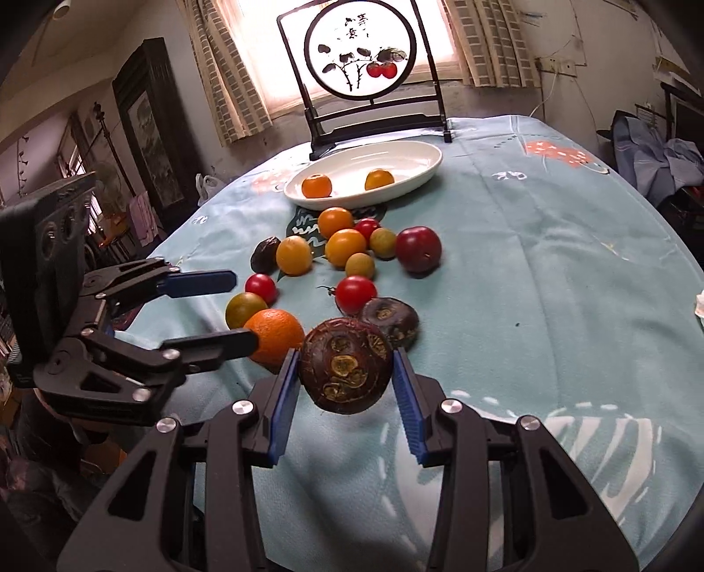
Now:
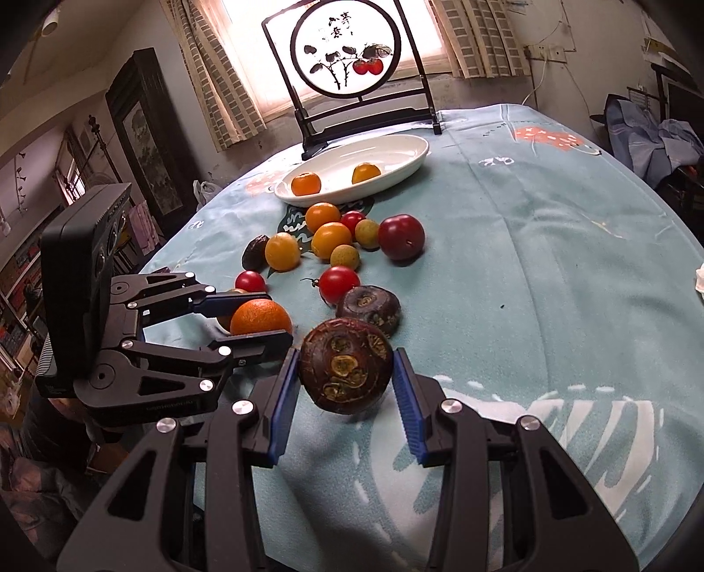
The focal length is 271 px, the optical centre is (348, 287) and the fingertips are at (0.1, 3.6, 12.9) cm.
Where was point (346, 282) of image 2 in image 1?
[364, 292]
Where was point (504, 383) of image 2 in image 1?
[518, 399]
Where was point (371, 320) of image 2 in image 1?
[392, 333]
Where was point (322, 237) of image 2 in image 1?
[336, 243]
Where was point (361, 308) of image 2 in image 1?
[380, 321]
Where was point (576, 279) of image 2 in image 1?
[586, 300]
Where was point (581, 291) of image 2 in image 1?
[590, 312]
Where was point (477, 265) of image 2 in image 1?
[492, 282]
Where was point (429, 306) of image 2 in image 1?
[447, 321]
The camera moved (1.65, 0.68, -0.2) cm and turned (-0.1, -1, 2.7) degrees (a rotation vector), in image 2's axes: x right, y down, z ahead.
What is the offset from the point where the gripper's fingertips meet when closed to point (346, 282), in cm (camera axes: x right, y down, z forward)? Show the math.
Match in image 1: (364, 292)
Lens distortion: small
Corrected for the turn = (364, 292) rotated by (0.1, 1, -2.7) degrees = (369, 291)
Disparity in x = 369 - 346 = 23 px
Pixels from centre = 369 - 348 = 21 px
Depth = (focal length * move right - pixels from centre * move ahead) / disparity = (271 * 1.65 - 21 * (-0.2)) / 23 = (447.15 - (-4.2)) / 23 = 451.35 / 23 = 19.6 cm
Right of the camera = (x - centre x) * depth / focal length = (346 - 348) * 19.6 / 271 = -0.1 cm
Down from the camera = (y - centre y) * depth / focal length = (282 - 287) * 19.6 / 271 = -0.4 cm
From the fingertips = (right, down, depth) - fingertips = (-0.1, -0.4, 19.6) - (0.1, 3.6, 12.9) = (-0.2, -4.0, 6.7) cm
Between the fingers? no
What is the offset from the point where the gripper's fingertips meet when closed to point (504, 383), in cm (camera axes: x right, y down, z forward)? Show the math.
Match in image 1: (518, 399)
Lens distortion: too large to triangulate
Depth by eye ≈ 11.8 cm
Right of the camera ≈ 8.1 cm
Down from the camera ≈ 5.0 cm
From the fingertips = (right, down, depth) - fingertips = (8.1, 5.0, 11.8) - (0.1, 3.6, 12.9) = (8.0, 1.4, -1.1) cm
Between the fingers? no
